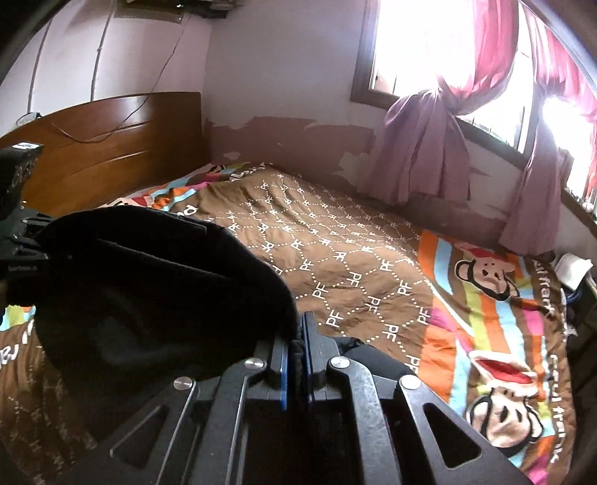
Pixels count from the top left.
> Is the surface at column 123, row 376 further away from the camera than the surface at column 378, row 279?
no
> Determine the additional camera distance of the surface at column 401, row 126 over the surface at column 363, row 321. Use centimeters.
34.0
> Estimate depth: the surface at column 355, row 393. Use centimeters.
5.8
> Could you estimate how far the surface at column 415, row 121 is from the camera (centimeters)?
69.3
